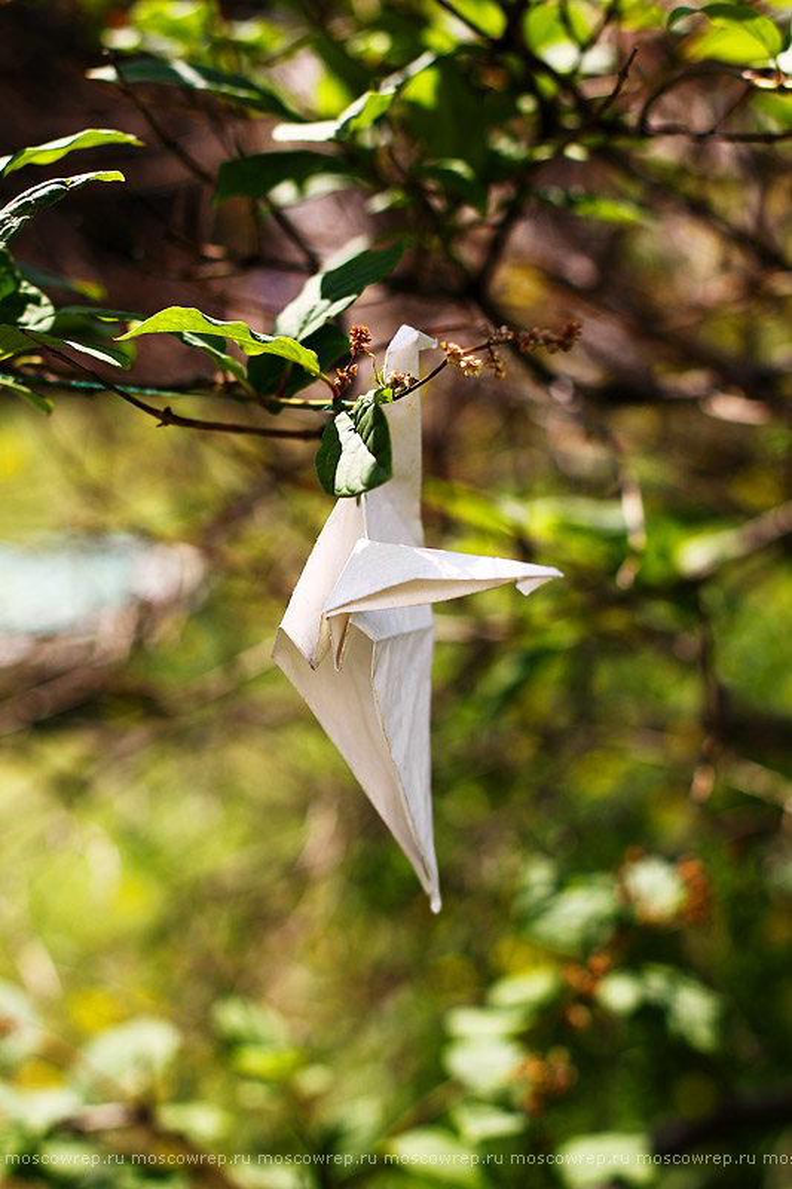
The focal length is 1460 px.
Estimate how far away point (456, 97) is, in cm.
45.8
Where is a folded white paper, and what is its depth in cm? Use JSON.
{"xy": [385, 629], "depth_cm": 31.6}
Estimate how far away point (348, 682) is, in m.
0.325
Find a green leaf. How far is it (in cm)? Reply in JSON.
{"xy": [196, 82], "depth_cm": 42.3}
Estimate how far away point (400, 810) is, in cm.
32.2
